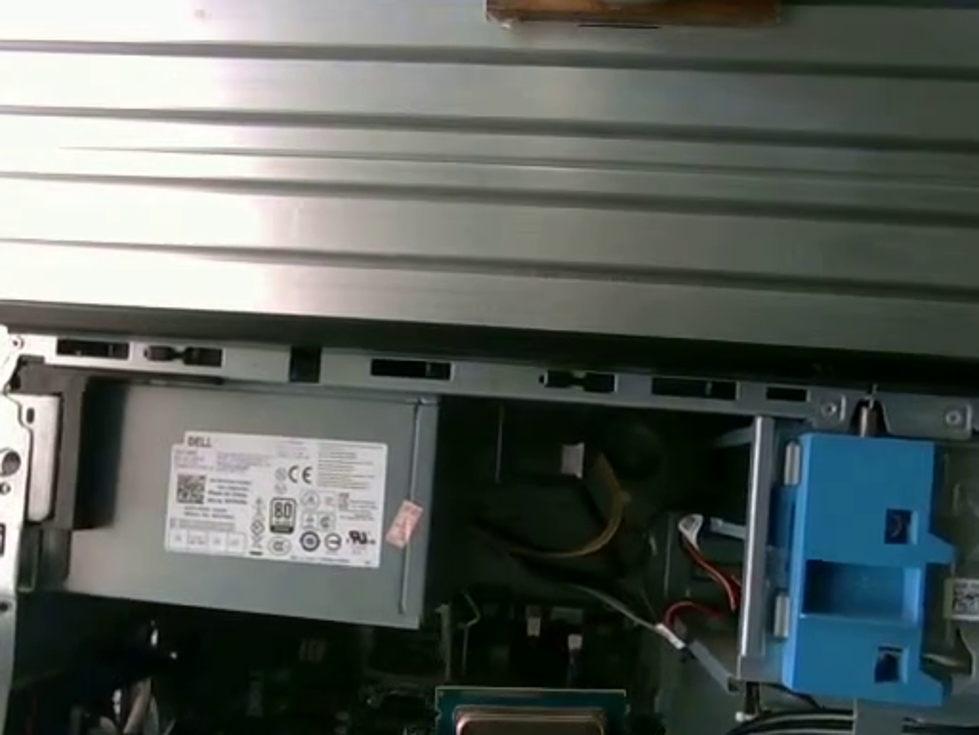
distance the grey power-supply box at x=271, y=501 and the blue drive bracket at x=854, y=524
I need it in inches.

7.5in

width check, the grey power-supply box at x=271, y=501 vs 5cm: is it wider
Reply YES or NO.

YES

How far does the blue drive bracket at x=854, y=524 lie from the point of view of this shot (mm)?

234mm

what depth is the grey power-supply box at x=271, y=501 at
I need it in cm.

26.3cm

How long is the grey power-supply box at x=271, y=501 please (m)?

0.117m

